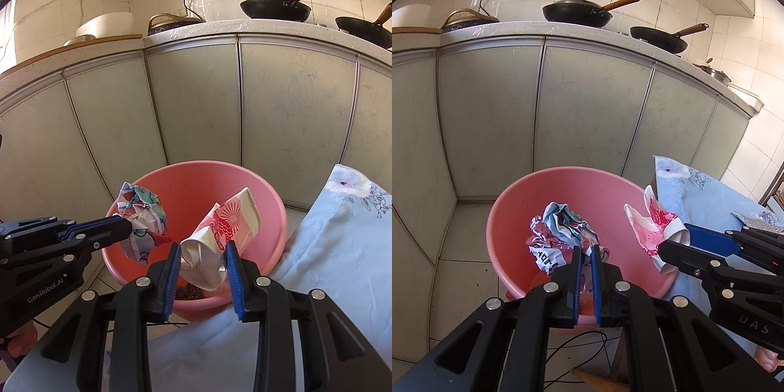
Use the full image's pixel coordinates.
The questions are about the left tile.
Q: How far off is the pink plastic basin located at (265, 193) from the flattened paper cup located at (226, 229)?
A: approx 12.3 centimeters
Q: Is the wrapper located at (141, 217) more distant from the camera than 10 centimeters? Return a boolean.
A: True
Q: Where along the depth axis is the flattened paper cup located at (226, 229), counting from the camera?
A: It's roughly 13.2 centimeters from the lens.
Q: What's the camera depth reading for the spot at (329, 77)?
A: Around 36.9 centimeters.
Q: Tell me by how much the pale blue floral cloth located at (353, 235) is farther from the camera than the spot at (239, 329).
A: Depth difference is 4.8 centimeters.
